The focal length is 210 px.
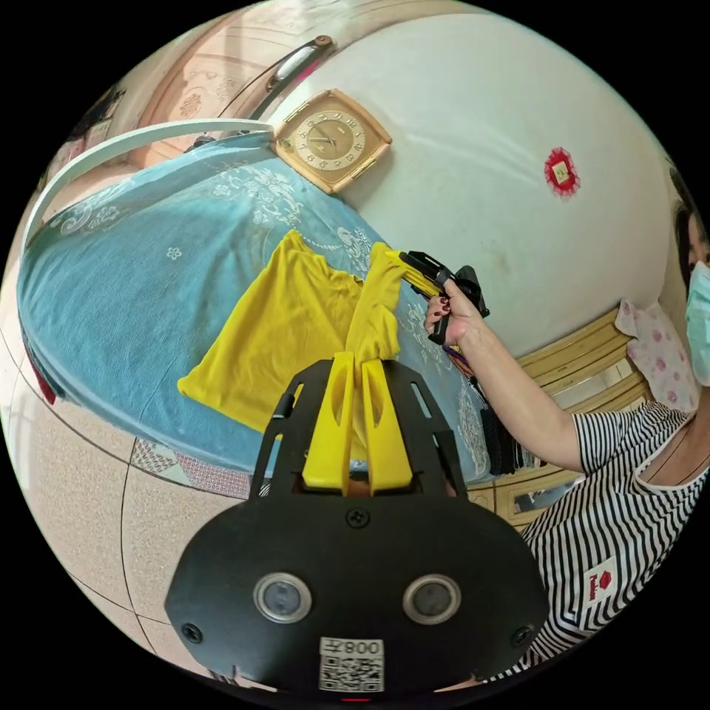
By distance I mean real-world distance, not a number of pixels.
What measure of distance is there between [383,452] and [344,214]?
3.064 ft

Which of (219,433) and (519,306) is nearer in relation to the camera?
(219,433)

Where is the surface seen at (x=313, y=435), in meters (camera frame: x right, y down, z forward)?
(-0.017, 0.029, 0.075)

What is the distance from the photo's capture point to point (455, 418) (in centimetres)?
77.9

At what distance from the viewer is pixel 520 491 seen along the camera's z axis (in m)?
1.321

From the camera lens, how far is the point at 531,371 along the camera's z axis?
1.598m

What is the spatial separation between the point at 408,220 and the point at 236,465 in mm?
1186

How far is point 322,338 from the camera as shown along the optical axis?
0.353 meters

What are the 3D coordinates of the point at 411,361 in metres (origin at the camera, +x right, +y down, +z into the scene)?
(0.170, 0.004, 0.658)

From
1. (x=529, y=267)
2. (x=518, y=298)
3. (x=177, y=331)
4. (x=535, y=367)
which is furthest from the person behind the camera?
(x=535, y=367)

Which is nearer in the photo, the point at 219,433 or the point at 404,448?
the point at 404,448

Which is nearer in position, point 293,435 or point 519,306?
point 293,435

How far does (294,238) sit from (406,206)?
2.476 feet

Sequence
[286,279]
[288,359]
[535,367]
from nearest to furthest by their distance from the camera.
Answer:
[288,359], [286,279], [535,367]

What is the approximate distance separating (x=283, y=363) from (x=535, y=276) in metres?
1.646

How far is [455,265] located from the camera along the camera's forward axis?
1.103 meters

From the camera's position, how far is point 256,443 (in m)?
0.237

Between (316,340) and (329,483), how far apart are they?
0.295 metres

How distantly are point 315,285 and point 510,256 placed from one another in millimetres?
1278

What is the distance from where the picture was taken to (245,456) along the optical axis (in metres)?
0.230

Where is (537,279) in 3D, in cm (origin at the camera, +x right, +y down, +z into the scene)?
(125.9, -56.4, 106.9)

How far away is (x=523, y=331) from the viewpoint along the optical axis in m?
1.491

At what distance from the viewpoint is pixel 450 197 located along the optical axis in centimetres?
78.6
